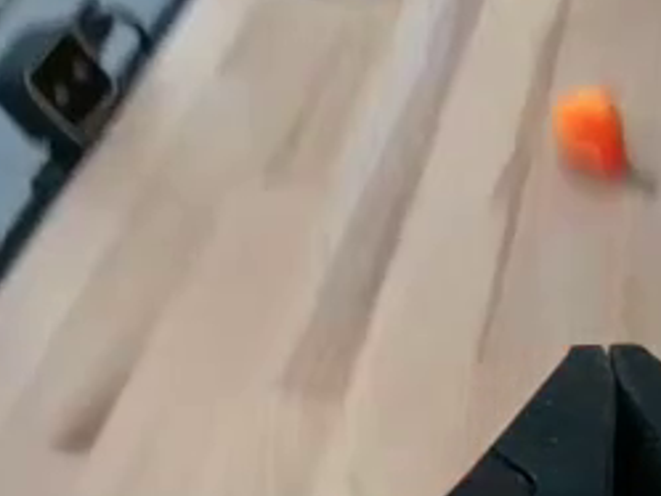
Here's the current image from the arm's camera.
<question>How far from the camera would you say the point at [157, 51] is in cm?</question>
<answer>Roughly 51.0 centimetres.</answer>
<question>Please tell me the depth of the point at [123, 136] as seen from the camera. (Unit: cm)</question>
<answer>Roughly 46.7 centimetres.</answer>
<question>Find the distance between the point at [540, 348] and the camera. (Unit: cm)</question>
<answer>Roughly 29.4 centimetres.</answer>
